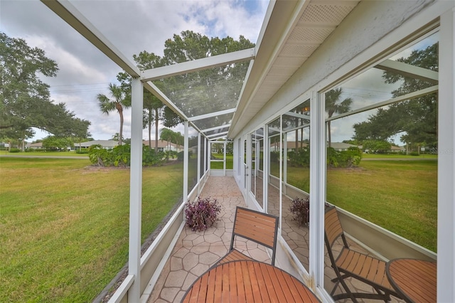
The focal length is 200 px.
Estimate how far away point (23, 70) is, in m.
1.27
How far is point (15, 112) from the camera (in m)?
1.25
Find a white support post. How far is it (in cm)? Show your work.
Location: (136, 189)
Edges: (134, 300), (136, 78)
Size in the image = √((136 - 134)² + (300 - 78)²) = 222 px
Actual size ≈ 236.9 cm
Distance = focal length × actual size / size in the image = 200 × 236.9 / 222 = 213.4 cm
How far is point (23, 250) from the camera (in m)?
1.29
